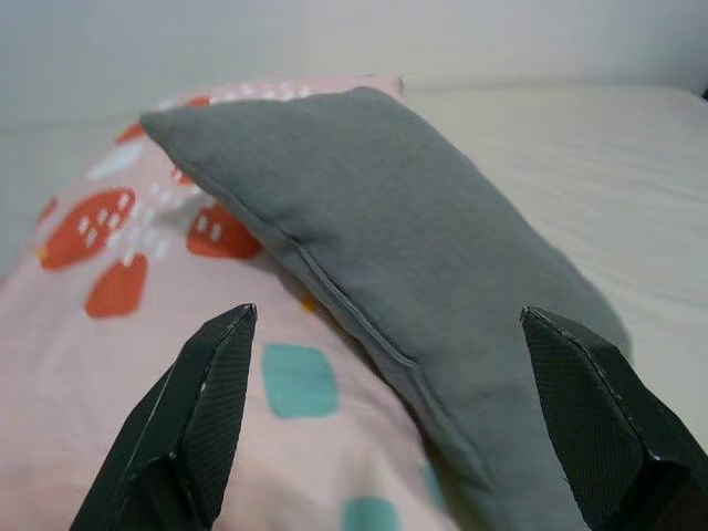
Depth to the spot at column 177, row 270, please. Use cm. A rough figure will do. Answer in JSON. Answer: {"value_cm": 33}
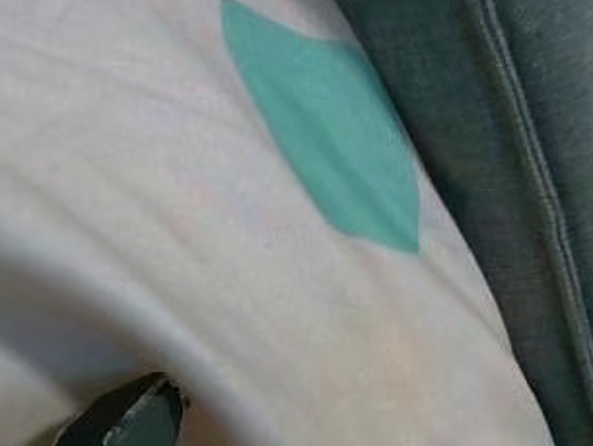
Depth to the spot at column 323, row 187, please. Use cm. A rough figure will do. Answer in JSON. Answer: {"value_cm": 16}
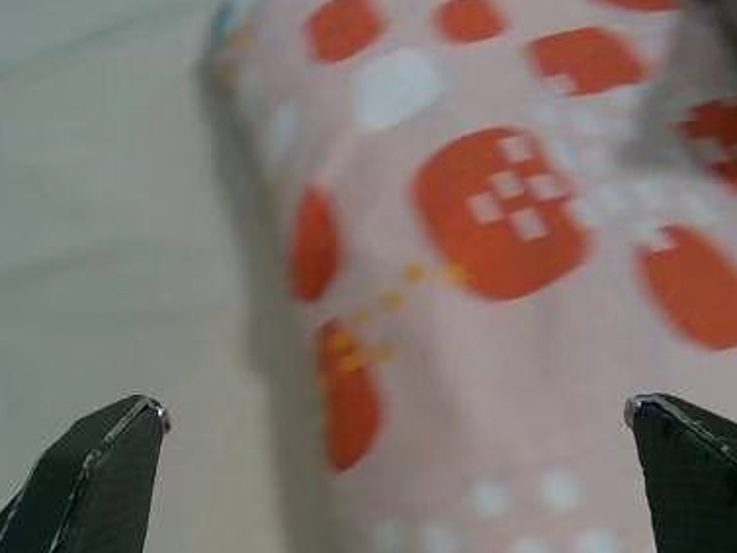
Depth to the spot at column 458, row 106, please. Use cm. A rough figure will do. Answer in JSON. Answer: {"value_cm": 39}
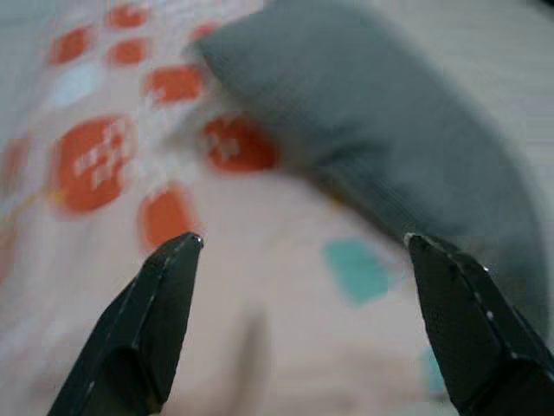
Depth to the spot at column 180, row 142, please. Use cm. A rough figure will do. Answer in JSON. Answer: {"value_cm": 30}
